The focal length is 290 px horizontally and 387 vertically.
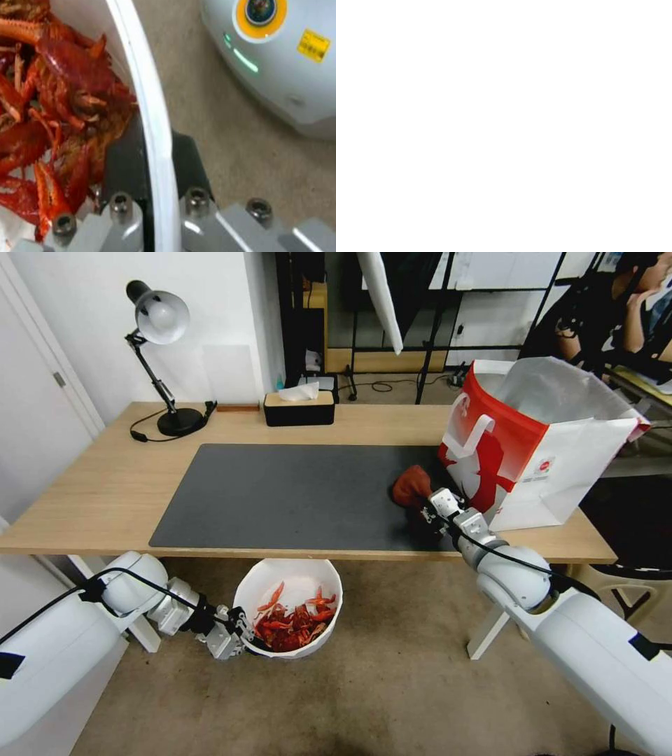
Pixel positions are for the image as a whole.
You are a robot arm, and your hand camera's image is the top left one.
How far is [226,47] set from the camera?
62.4cm

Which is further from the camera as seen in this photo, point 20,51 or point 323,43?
point 323,43

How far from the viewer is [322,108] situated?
1.789 feet

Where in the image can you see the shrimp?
(20, 106)

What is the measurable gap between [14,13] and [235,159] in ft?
2.070

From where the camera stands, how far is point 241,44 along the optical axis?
561mm

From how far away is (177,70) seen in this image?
823 mm

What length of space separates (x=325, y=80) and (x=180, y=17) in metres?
0.436

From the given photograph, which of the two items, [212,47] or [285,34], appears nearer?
[285,34]

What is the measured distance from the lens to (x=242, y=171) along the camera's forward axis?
0.733 meters

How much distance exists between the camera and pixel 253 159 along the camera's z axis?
0.732 meters

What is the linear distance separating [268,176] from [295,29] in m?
0.286

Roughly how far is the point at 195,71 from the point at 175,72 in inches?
2.20

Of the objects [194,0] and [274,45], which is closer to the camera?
[274,45]

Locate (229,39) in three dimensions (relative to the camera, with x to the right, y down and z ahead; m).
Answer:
(0.118, -0.128, 0.601)

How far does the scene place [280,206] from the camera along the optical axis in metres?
0.697

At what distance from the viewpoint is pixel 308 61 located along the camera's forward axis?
51.5cm

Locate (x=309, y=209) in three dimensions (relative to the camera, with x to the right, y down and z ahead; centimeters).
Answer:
(29.4, 13.1, 68.2)
